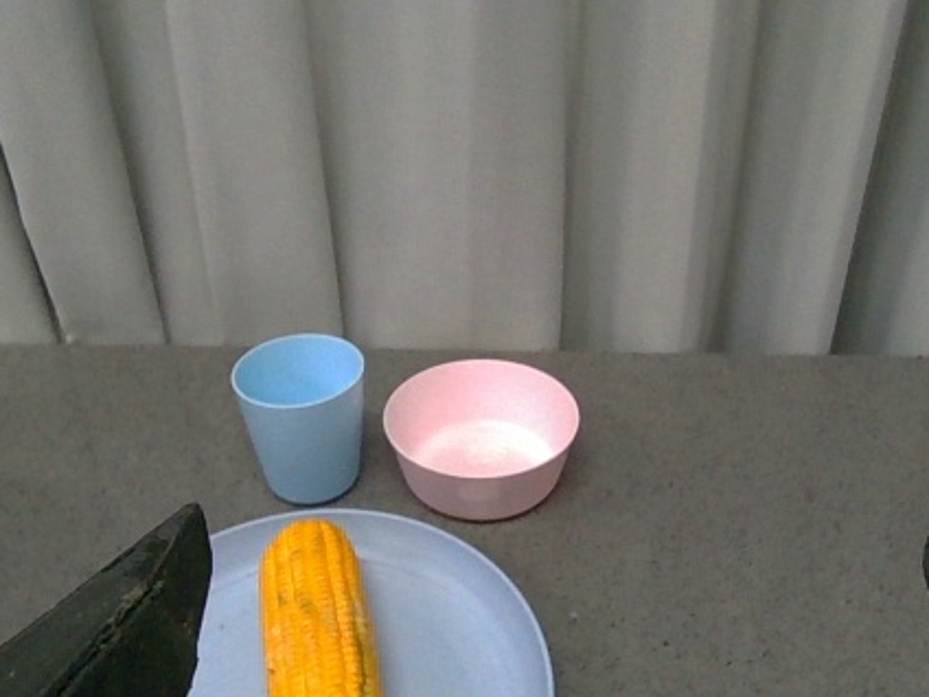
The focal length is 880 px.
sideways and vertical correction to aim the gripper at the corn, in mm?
Slide 80 millimetres left and 241 millimetres down.

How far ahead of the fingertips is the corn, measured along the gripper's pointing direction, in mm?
The corn is 189 millimetres ahead.

